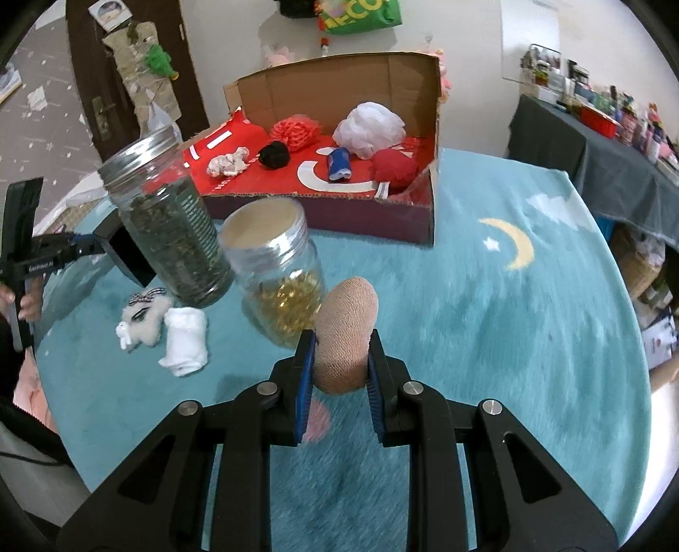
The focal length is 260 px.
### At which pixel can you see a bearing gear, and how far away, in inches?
not visible

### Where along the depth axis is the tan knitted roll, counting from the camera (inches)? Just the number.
3.9

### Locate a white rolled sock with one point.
(187, 340)

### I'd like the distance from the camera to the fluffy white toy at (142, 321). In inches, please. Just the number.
6.4

